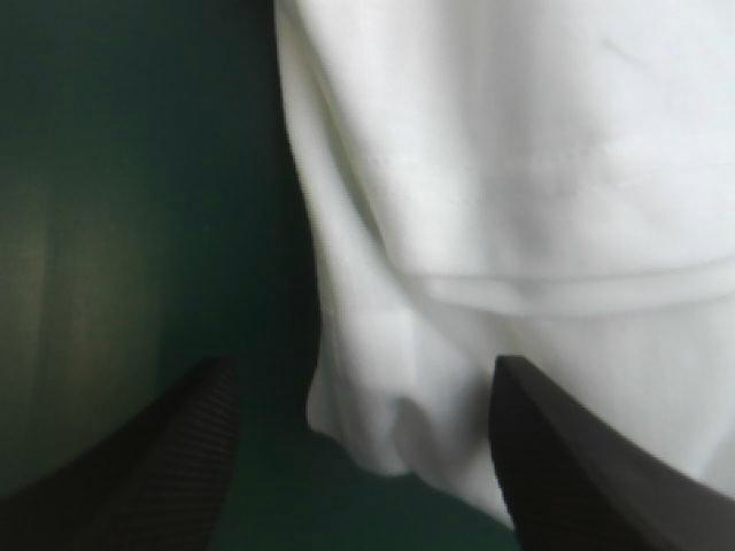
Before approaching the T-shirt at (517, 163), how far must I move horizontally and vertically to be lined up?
Move 27 millimeters right and 49 millimeters up.
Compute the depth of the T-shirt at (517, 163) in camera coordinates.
The depth is 105 millimeters.
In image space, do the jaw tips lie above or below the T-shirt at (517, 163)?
The jaw tips appear below the T-shirt at (517, 163) in the photo.
